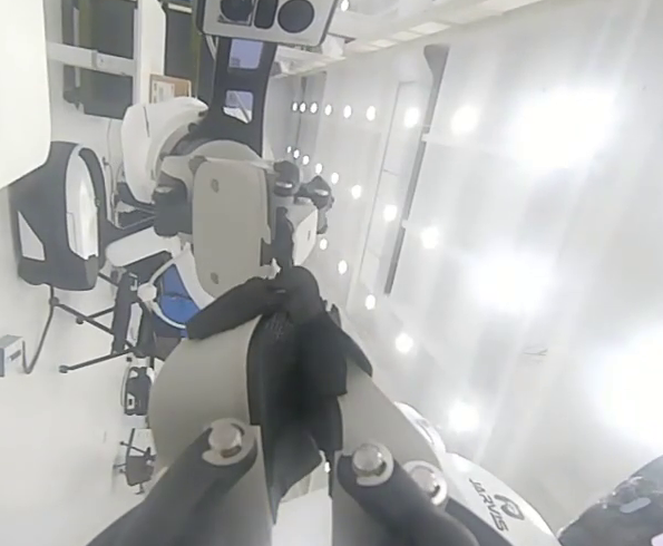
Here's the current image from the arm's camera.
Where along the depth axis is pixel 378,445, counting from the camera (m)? around 0.09m
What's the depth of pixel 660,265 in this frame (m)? around 4.17m
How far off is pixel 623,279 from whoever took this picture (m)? around 4.39m
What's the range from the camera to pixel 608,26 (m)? around 4.86m
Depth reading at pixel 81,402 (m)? around 3.54m
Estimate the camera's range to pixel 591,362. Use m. around 4.50m
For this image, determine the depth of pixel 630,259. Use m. around 4.37m
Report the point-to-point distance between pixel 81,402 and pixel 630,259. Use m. around 4.59m
